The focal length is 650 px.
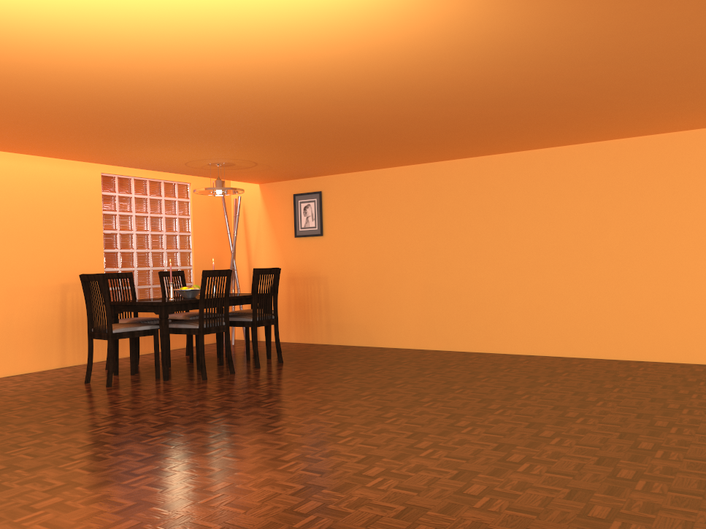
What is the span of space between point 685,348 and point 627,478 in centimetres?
285

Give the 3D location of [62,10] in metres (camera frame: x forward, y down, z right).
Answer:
(2.23, -0.87, -1.00)

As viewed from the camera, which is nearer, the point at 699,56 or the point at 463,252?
the point at 699,56

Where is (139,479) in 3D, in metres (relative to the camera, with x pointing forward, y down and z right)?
(2.50, 0.83, -0.83)

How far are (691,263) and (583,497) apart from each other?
3.20 meters

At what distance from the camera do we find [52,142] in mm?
4471

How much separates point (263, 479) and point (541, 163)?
3.84 m

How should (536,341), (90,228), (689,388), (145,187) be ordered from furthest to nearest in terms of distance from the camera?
(145,187), (90,228), (536,341), (689,388)

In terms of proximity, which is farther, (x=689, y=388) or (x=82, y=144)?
(x=82, y=144)

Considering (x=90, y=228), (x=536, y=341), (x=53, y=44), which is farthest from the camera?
(x=90, y=228)

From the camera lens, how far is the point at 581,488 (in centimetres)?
226

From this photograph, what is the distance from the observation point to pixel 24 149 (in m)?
4.67

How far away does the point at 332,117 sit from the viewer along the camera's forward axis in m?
3.99

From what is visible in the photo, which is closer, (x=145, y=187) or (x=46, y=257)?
(x=46, y=257)

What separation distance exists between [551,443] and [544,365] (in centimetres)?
217

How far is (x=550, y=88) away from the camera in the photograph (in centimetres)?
347

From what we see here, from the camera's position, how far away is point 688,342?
15.7 feet

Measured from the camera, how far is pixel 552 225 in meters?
5.32

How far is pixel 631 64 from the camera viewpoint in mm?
3078

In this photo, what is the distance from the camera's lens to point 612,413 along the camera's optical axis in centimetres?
334

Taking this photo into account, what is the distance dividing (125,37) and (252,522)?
6.06 feet

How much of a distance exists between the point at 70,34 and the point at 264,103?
1.28 metres

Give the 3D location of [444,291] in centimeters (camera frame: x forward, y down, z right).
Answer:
(586, 24, 83)
